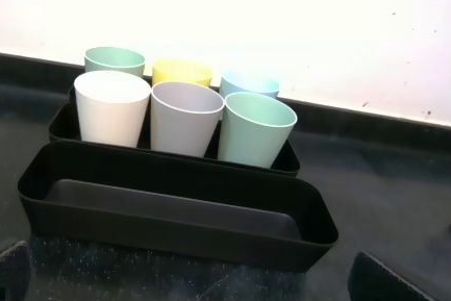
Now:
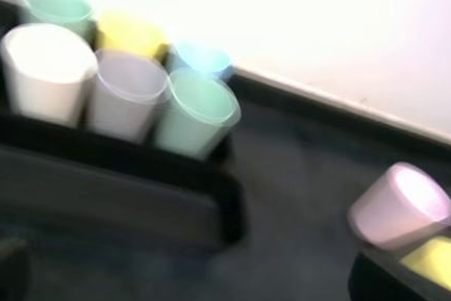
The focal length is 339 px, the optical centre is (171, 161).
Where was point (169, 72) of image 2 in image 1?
[224, 96]
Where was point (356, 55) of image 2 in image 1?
[409, 65]
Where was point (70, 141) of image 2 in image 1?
[135, 161]
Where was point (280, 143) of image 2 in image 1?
[349, 165]
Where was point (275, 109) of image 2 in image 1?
[335, 134]
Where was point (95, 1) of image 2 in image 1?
[146, 54]
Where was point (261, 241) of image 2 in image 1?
[356, 256]
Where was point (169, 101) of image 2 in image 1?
[229, 117]
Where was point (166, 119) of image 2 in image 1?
[227, 134]
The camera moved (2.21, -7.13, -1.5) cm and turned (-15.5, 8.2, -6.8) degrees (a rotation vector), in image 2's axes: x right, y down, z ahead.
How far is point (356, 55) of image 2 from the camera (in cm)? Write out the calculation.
In image 1: (409, 65)
Lens distortion: small
Without the rotation = (409, 65) rotated by (15.5, -8.2, 6.8) degrees = (378, -2)
Shift in y = -2 − 55 = -57 px
Pixels from centre = -2 − 161 = -163 px
Depth = (focal length × move down − pixels from centre × move ahead) / shift = (339 × (-7.13) − (-163) × (-1.5)) / (-57) = (-2417.07 − 244.5) / (-57) = -2661.57 / (-57) = 46.7 cm
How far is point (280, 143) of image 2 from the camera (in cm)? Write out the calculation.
In image 1: (349, 165)
Lens distortion: small
Without the rotation = (349, 165) rotated by (15.5, -8.2, 6.8) degrees = (298, 92)
Shift in y = 92 − 143 = -51 px
Pixels from centre = 92 − 161 = -69 px
Depth = (focal length × move down − pixels from centre × move ahead) / shift = (339 × (-7.13) − (-69) × (-1.5)) / (-51) = (-2417.07 − 103.5) / (-51) = -2520.57 / (-51) = 49.4 cm
